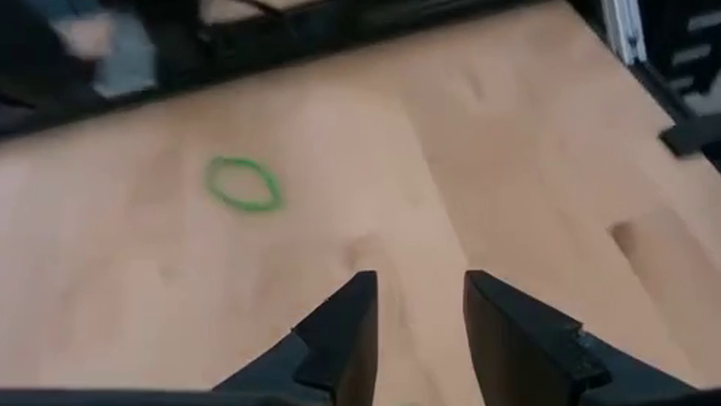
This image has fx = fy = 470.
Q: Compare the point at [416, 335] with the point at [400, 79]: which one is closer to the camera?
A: point at [416, 335]
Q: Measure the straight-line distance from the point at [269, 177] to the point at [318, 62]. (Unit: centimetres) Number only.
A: 13.7
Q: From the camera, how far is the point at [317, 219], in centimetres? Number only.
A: 33.9
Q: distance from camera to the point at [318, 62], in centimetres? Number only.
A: 44.4
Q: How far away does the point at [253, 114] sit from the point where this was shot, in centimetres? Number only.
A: 41.6
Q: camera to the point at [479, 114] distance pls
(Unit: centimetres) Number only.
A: 37.4
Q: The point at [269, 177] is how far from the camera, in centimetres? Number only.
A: 37.0
